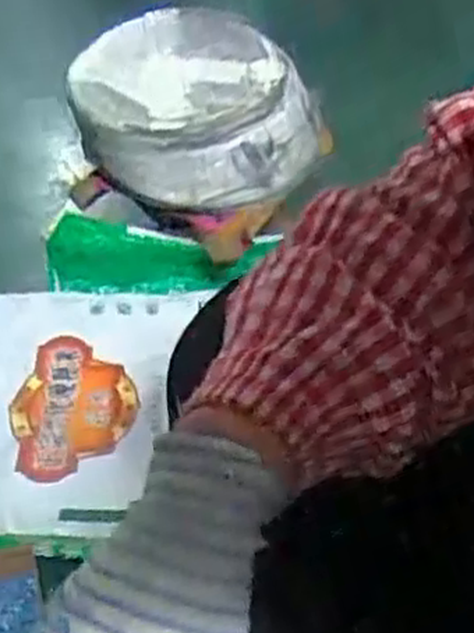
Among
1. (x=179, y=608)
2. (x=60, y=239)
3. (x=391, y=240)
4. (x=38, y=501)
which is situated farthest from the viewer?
(x=60, y=239)

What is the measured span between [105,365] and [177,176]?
0.782 ft

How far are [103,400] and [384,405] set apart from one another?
674mm

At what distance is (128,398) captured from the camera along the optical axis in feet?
3.30

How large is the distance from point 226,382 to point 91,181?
0.88 m

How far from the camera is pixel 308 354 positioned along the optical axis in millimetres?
345

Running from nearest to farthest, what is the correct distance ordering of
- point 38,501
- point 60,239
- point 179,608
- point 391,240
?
1. point 179,608
2. point 391,240
3. point 38,501
4. point 60,239

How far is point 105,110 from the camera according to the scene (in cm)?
109.1

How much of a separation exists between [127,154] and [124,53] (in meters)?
0.17

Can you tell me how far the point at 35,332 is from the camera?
3.530ft

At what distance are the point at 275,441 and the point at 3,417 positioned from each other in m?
0.71

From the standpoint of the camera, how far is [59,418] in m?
0.98

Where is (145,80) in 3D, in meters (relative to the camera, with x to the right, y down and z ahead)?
(-0.112, -0.287, 1.110)

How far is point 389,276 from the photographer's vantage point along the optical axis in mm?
364

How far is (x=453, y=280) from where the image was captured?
0.36m

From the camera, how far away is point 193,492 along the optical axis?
0.32 meters

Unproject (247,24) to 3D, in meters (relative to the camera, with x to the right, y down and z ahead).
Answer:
(0.013, -0.387, 1.221)

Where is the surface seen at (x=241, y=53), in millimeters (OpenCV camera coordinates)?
(5, -340, 1189)

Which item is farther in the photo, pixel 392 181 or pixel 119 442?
pixel 119 442

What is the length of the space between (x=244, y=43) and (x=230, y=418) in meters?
0.95

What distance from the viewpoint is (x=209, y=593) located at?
308mm

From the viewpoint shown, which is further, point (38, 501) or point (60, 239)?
point (60, 239)

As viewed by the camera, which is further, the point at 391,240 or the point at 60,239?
the point at 60,239
